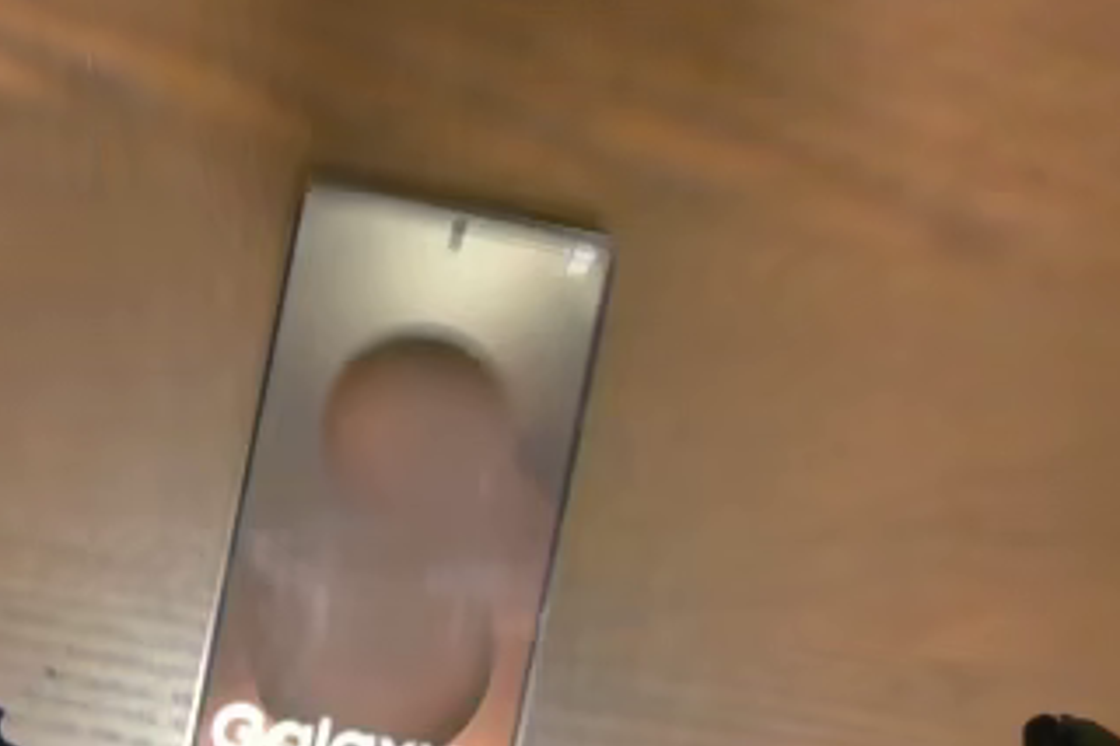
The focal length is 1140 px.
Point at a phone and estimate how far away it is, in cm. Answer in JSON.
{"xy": [351, 740], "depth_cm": 26.8}
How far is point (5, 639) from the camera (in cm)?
26.4
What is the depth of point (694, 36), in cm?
28.6
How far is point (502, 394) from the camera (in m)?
0.277
